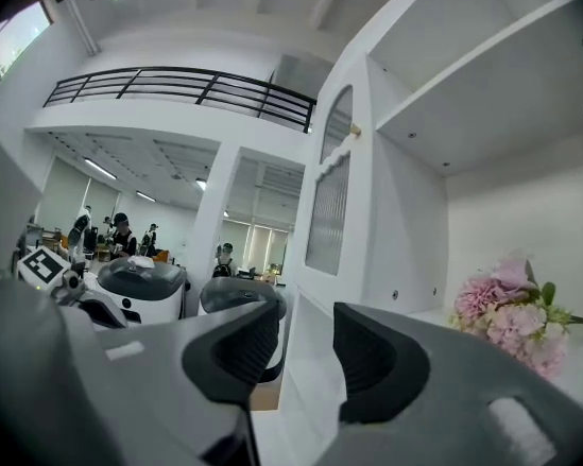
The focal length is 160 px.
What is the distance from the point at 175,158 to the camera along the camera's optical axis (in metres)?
2.411

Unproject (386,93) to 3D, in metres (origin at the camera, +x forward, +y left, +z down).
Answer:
(0.249, -0.203, -0.309)

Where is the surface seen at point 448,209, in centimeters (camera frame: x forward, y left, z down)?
(26.1, -34.8, -5.0)

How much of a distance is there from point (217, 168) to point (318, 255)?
1553mm

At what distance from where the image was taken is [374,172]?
0.211m

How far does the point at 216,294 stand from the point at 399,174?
939 mm

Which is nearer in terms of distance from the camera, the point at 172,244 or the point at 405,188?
the point at 405,188

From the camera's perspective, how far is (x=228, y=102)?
172.5 cm

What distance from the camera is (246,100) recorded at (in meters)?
1.817

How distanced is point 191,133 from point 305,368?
2118 mm

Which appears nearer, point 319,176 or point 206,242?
point 319,176

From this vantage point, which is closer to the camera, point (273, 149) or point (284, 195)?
point (273, 149)

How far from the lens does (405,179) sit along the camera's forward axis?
228 mm

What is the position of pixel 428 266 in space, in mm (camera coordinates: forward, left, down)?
(231, -246, 65)

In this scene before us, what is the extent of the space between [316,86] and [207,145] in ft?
10.117

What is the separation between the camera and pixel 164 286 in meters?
0.775

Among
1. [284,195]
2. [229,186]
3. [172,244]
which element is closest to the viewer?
[229,186]

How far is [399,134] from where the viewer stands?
21.1 cm

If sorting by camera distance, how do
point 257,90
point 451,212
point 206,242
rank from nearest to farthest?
point 451,212
point 206,242
point 257,90

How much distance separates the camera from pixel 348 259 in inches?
8.87

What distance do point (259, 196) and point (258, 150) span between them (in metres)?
1.754

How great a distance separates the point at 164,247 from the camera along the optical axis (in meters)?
4.732

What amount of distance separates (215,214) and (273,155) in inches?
34.11
